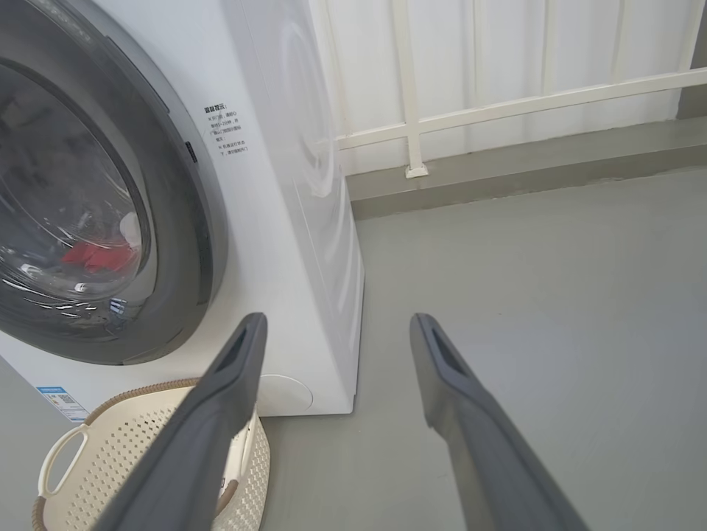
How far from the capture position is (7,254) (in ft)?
1.42

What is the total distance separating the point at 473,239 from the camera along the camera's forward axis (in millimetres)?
899

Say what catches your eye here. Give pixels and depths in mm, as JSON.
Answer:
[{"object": "smooth grey floor", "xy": [592, 295], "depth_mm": 677}, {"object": "low grey kerb", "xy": [555, 159], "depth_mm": 1006}, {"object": "pale wall", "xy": [592, 37], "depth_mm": 914}]

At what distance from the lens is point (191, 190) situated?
0.30 m

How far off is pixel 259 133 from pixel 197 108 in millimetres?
59

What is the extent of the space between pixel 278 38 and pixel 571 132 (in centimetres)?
103.3

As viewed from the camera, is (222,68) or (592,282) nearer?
(222,68)

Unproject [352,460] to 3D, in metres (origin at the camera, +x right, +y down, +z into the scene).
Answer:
(-0.002, 0.274, 0.505)

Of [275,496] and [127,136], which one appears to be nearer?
[127,136]

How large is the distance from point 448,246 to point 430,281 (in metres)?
0.14

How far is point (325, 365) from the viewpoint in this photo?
1.578ft

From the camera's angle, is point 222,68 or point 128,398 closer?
point 222,68

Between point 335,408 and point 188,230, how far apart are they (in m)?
0.35

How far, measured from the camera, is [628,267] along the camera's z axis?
0.72 metres

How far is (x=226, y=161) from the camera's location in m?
0.33

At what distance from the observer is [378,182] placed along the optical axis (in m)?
1.08

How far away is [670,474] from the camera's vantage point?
41.9cm

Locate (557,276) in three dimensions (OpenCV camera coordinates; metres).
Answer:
(0.403, 0.021, 0.738)
